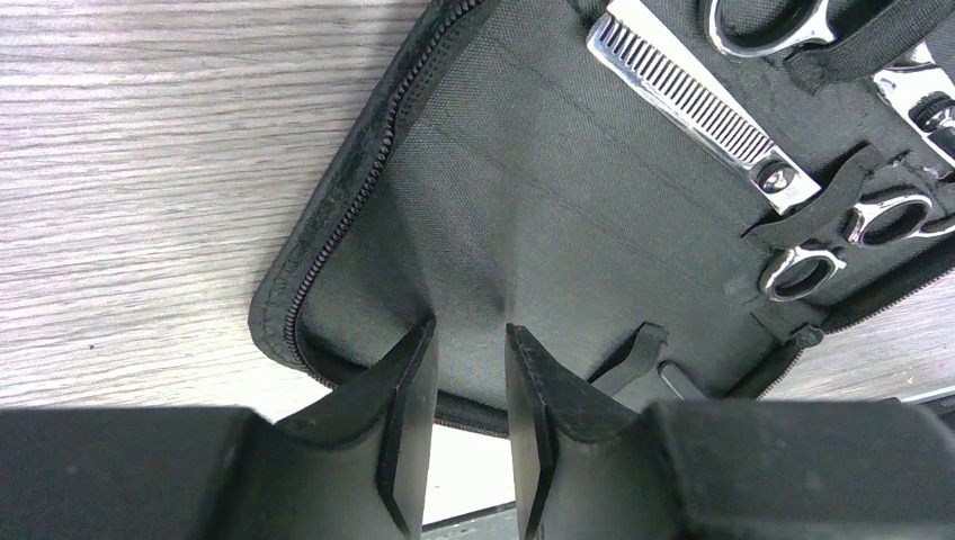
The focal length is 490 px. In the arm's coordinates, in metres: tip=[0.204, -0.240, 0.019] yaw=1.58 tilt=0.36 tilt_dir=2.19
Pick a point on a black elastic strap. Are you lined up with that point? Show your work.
Black elastic strap: at (864, 51)
Going straight down, the gripper lands at: (462, 320)
Error right in the picture: about 0.095 m
Error up in the picture: about 0.077 m
Picture right, in the arm's axes = (cos(yaw), sin(yaw)) = (cos(1.58), sin(1.58)) = (-0.009, 1.000)
Picture up, in the arm's axes = (-sin(yaw), cos(yaw)) = (-1.000, -0.009)
Move = error right * picture right + error up * picture up = 0.095 * (-0.009, 1.000) + 0.077 * (-1.000, -0.009) = (-0.078, 0.094) m
Target = tip + move = (0.204, -0.240) + (-0.078, 0.094) = (0.126, -0.146) m
Length of the move = sqrt((-0.078)^2 + 0.094^2) = 0.122 m
Lined up (within 0.02 m)? 0.122 >= 0.02, so no
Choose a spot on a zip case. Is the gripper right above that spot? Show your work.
Zip case: at (521, 203)
Going straight down, the gripper lands at: (462, 320)
Error right in the picture: about 0.016 m
Error up in the picture: about 0.040 m
Picture right, in the arm's axes = (cos(yaw), sin(yaw)) = (cos(1.58), sin(1.58)) = (-0.009, 1.000)
Picture up, in the arm's axes = (-sin(yaw), cos(yaw)) = (-1.000, -0.009)
Move = error right * picture right + error up * picture up = 0.016 * (-0.009, 1.000) + 0.040 * (-1.000, -0.009) = (-0.040, 0.016) m
Target = tip + move = (0.204, -0.240) + (-0.040, 0.016) = (0.164, -0.224) m
Length of the move = sqrt((-0.040)^2 + 0.016^2) = 0.043 m
Lined up (within 0.02 m)? 0.043 >= 0.02, so no
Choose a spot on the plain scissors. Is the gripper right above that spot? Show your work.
Plain scissors: at (890, 214)
Going straight down, the gripper lands at: (462, 320)
Error right in the picture: about 0.150 m
Error up in the picture: about 0.020 m
Picture right, in the arm's axes = (cos(yaw), sin(yaw)) = (cos(1.58), sin(1.58)) = (-0.009, 1.000)
Picture up, in the arm's axes = (-sin(yaw), cos(yaw)) = (-1.000, -0.009)
Move = error right * picture right + error up * picture up = 0.150 * (-0.009, 1.000) + 0.020 * (-1.000, -0.009) = (-0.021, 0.150) m
Target = tip + move = (0.204, -0.240) + (-0.021, 0.150) = (0.183, -0.090) m
Length of the move = sqrt((-0.021)^2 + 0.150^2) = 0.151 m
Lined up (within 0.02 m)? 0.151 >= 0.02, so no
